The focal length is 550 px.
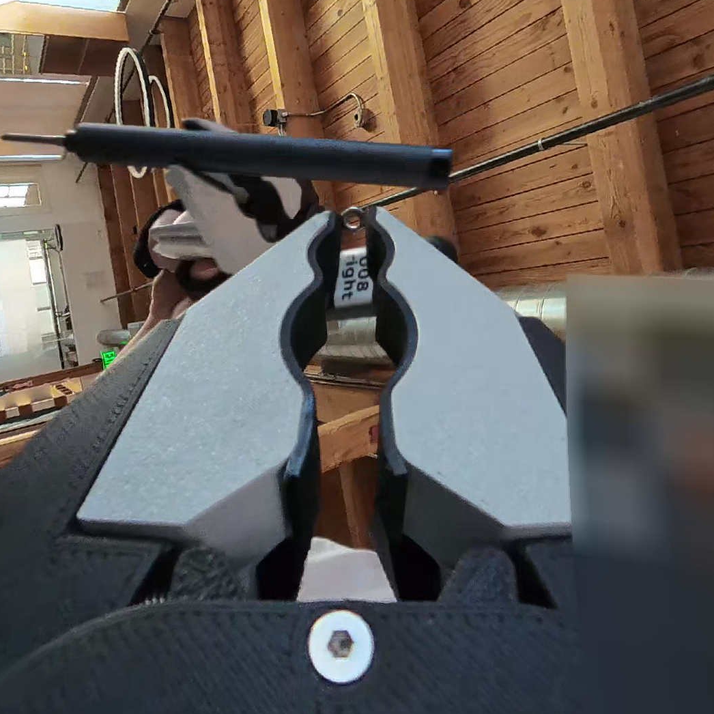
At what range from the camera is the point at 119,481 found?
0.073 m

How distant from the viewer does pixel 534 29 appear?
2.390 metres

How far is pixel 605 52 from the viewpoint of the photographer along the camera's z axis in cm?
190.6

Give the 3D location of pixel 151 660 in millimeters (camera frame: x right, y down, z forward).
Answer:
(-18, 26, 55)

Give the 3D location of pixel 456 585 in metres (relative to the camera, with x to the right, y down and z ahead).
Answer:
(0.010, 0.023, 0.063)

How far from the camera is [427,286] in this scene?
0.337 feet

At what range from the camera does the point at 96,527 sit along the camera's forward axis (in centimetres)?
6.9

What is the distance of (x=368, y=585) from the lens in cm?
49.8

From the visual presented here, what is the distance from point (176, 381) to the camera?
3.36 inches

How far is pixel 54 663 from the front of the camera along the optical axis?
5.5 centimetres

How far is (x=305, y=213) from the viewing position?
1.016 ft
